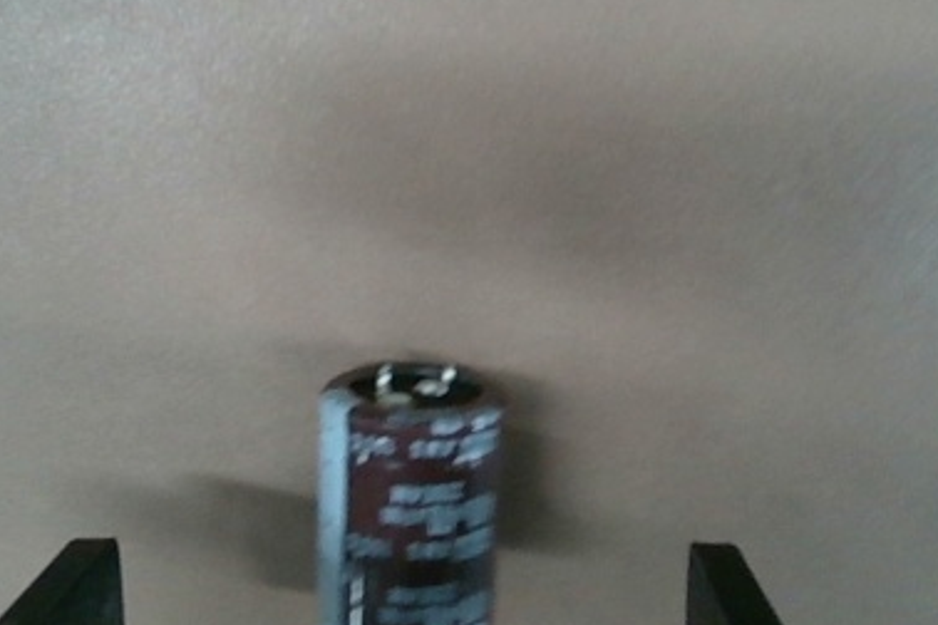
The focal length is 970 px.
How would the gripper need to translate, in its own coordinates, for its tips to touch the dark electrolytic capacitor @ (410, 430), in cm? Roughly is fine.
Right: 0cm, up: 3cm, back: 2cm.
